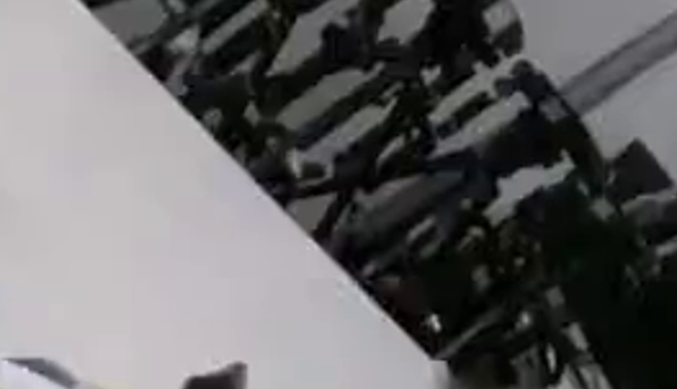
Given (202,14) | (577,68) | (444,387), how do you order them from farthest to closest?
1. (577,68)
2. (202,14)
3. (444,387)

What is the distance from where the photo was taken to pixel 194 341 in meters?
0.412

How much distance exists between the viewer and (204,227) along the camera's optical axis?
1.689 feet

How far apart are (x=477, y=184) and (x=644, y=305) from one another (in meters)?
0.569

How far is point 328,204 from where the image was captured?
1.547 m

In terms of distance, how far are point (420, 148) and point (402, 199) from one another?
101 mm

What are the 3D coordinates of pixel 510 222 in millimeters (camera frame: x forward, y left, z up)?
(1631, -325, -53)

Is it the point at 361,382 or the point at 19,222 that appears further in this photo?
the point at 361,382

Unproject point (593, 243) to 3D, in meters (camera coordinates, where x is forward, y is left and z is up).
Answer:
(1.618, -0.476, -0.091)

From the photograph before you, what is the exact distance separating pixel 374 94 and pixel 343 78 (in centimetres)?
5.4

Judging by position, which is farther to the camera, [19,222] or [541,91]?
[541,91]

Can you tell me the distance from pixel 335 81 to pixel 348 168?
22.0 centimetres

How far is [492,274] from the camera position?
1.602 m

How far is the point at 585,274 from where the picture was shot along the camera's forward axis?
1.587 m

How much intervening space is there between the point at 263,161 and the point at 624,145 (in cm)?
113.1

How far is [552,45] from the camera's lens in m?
1.907

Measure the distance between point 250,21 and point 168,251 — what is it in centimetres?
69.9

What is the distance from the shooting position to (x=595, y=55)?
6.391 ft

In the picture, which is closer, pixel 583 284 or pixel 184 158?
pixel 184 158

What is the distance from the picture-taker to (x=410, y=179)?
1589 millimetres

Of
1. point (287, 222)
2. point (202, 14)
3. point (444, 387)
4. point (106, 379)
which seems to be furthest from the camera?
point (202, 14)

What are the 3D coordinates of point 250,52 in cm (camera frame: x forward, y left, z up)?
(109.1, 11.4, 18.3)

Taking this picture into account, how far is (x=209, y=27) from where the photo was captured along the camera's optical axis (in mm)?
1165
